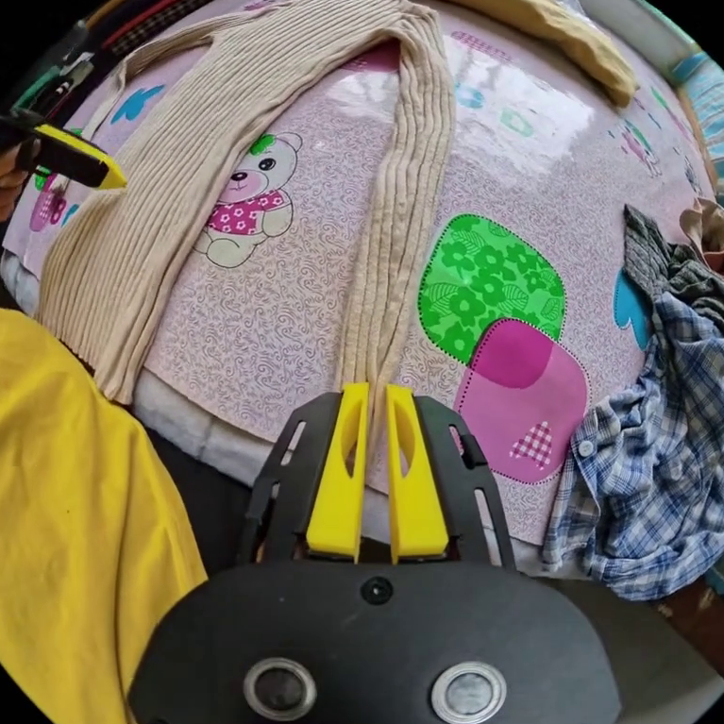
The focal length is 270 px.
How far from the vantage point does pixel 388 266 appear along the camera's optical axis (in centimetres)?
17.0

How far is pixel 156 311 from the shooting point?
0.16 meters

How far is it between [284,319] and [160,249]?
122mm

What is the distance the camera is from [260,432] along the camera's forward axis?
164mm

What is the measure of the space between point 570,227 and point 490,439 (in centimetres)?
20.8

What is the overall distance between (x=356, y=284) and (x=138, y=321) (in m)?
0.17

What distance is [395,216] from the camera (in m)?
0.17

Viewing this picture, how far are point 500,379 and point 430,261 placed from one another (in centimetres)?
9.6

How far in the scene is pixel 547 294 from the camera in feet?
0.58

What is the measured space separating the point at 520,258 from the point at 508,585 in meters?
0.21

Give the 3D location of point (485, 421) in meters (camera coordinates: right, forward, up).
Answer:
(0.087, 0.170, -0.040)

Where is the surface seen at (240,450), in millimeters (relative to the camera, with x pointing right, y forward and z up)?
(-85, 165, -60)

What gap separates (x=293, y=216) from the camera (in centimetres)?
17.6

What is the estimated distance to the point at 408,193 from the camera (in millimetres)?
172

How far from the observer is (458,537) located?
0.06 meters

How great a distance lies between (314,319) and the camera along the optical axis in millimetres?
171

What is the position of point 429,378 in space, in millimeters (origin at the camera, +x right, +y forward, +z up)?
(44, 170, -11)

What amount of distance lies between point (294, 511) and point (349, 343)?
0.12 meters
